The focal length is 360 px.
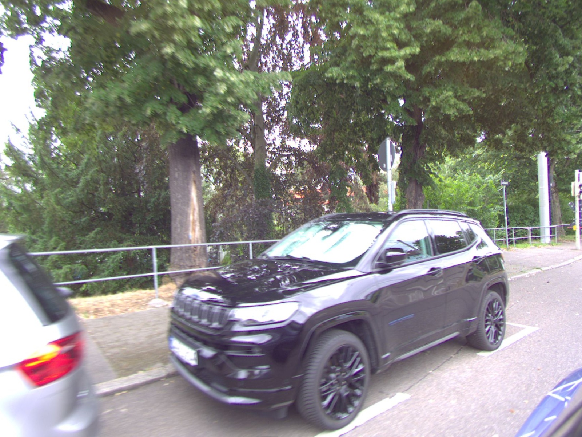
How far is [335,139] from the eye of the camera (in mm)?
13876

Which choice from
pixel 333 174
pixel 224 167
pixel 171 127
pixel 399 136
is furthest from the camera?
pixel 224 167

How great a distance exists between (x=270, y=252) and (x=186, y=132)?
3.25 meters

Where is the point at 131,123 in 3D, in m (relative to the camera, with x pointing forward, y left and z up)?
(6.64, 3.02, 1.73)

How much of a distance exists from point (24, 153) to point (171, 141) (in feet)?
42.7

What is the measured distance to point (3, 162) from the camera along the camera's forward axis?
1543 cm

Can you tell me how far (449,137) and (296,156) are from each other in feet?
18.9

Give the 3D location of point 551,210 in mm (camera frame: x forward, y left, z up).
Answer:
(23679, -16282, 481)

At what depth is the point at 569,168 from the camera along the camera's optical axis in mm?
22235

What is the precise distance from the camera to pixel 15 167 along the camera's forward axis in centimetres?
1476

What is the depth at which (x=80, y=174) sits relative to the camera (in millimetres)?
15530

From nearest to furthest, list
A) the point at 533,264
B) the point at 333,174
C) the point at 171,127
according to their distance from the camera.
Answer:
the point at 171,127
the point at 533,264
the point at 333,174

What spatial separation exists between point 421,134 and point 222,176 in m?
8.85

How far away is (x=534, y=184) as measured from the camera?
23.3m

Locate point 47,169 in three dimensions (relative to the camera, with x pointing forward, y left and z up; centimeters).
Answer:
(1402, 988, 192)

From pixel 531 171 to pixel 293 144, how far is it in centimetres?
1544

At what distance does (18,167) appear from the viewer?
14.9 metres

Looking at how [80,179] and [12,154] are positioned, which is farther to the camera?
[12,154]

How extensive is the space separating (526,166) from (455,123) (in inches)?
579

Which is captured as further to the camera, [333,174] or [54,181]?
[54,181]

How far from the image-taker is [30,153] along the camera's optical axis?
1606 centimetres

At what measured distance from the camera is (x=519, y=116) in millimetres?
10796

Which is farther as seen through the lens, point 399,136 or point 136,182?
point 136,182
